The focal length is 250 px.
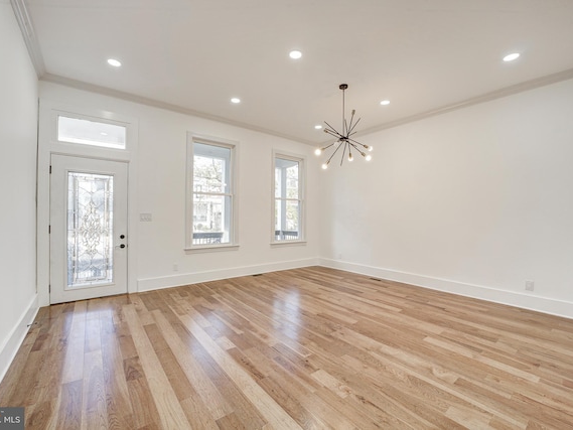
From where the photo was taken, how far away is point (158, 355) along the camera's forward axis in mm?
2179

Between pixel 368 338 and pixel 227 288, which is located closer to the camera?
pixel 368 338

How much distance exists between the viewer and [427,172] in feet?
15.3

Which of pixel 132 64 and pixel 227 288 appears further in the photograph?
pixel 227 288

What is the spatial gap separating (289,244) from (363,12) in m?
4.56

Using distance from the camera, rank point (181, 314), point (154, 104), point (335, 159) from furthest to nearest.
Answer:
point (335, 159) > point (154, 104) > point (181, 314)

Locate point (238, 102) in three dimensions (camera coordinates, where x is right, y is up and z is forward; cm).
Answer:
(-83, 190, 422)

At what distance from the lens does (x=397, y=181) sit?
16.6 feet

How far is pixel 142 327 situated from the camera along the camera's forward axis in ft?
8.91

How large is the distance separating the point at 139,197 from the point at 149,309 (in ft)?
5.90

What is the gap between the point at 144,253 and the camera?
4.03 meters

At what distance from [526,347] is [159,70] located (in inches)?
204

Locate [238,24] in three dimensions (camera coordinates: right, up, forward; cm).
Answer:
(-50, 192, 252)

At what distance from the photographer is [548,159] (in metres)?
3.54

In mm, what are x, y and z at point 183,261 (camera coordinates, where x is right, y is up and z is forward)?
(-1857, -831, 4442)

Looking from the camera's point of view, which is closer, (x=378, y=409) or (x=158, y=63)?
(x=378, y=409)

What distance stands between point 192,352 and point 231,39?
3.20 m

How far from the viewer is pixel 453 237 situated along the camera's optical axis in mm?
4351

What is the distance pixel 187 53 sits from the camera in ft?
9.65

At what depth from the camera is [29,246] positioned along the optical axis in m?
2.85

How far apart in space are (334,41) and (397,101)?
6.29 feet

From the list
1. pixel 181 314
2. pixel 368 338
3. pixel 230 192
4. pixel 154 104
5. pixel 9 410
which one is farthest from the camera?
pixel 230 192

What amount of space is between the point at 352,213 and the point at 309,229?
1.22 meters
